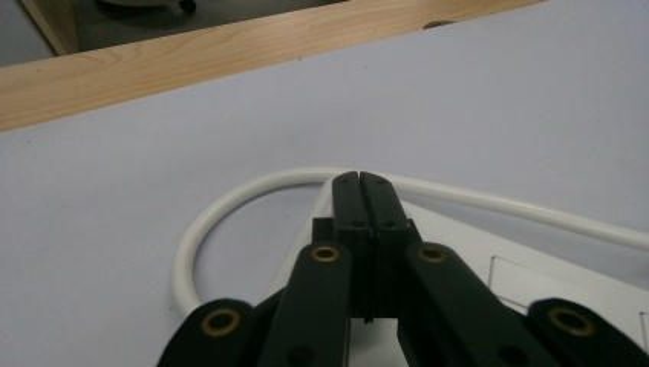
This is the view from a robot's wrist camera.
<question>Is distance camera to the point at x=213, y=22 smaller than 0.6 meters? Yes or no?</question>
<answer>No.</answer>
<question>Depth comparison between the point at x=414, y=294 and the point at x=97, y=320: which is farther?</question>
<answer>point at x=97, y=320</answer>
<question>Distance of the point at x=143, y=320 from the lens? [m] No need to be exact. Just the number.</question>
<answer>0.11</answer>
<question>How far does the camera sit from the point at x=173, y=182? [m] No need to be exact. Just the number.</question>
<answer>0.15</answer>
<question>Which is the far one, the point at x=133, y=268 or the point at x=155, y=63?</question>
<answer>point at x=155, y=63</answer>
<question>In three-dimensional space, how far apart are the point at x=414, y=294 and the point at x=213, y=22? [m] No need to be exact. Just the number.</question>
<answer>1.61</answer>
